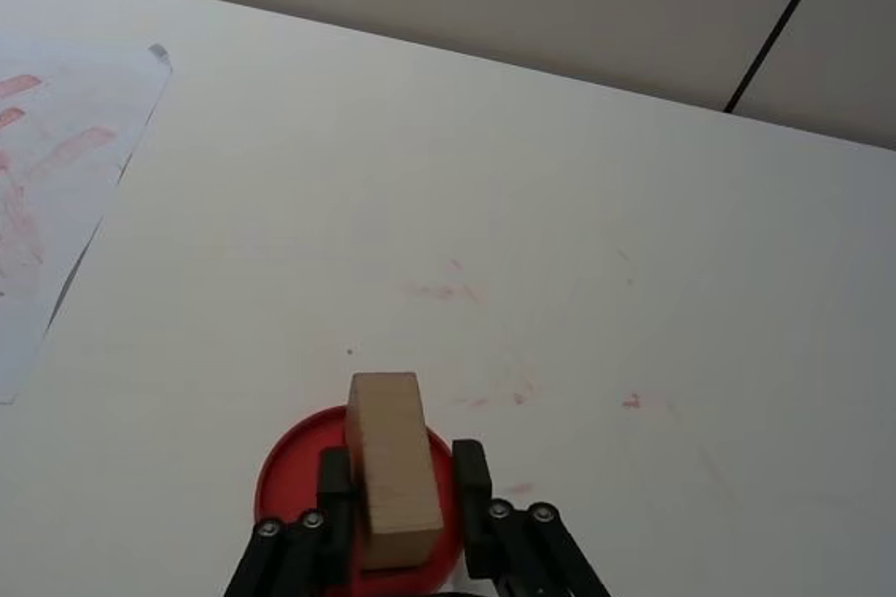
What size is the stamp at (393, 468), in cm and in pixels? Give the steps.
True size ≈ 5.2 cm
Edges: (383, 374), (404, 567)
Size in the image = √((404 - 383)² + (567 - 374)²) = 194 px
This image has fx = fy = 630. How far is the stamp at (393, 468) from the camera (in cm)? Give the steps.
Depth = focal length × true size / size in the image = 630 × 5.2 / 194 = 16.9 cm
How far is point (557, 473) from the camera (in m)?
0.206
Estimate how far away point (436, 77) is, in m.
0.347
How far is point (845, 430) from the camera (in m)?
0.232
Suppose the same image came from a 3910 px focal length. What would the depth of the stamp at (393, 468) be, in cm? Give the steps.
Depth = focal length × true size / size in the image = 3910 × 5.2 / 194 = 104.8 cm
